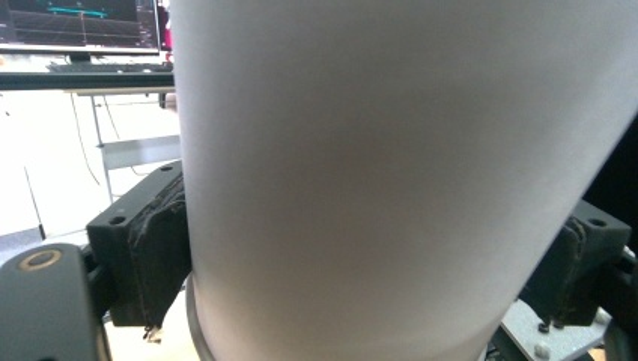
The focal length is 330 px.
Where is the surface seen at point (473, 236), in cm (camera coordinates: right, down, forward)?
(2.5, 0.9, 5.2)

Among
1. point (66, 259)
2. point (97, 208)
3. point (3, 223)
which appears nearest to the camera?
point (66, 259)

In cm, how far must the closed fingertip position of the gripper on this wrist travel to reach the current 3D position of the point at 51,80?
101.0

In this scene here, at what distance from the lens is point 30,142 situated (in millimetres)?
2132

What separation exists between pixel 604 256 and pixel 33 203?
183.4 cm

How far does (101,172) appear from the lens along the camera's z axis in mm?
1502

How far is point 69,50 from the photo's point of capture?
127.5cm

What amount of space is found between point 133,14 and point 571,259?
1.776 metres

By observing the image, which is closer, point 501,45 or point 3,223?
point 501,45

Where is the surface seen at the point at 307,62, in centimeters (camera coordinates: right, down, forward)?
(-0.1, -1.5, 4.2)

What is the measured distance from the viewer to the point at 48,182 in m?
1.852

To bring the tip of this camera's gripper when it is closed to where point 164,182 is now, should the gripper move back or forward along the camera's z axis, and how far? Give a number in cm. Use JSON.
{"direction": "back", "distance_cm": 3.0}

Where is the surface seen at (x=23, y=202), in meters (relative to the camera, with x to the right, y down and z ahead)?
(-1.231, 0.090, 1.350)

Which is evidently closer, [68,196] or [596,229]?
[596,229]

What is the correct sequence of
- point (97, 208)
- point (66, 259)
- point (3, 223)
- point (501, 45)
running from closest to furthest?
point (501, 45)
point (66, 259)
point (3, 223)
point (97, 208)

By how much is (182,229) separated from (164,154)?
1.855 metres

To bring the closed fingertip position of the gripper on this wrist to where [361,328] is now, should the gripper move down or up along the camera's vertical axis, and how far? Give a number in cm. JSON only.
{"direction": "down", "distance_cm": 2.6}

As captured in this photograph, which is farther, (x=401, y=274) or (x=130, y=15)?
(x=130, y=15)

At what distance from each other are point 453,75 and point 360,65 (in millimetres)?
12

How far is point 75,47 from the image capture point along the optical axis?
128.8cm

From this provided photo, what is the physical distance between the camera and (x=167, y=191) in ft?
0.261

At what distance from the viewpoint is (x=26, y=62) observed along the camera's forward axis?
3.840 feet

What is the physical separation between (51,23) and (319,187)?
163.1 cm

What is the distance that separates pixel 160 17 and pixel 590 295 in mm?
1824

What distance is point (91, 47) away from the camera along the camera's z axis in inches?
52.51

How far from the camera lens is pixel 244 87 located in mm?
46

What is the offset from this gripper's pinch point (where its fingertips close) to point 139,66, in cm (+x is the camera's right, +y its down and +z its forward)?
(-79.0, -49.6, 129.7)
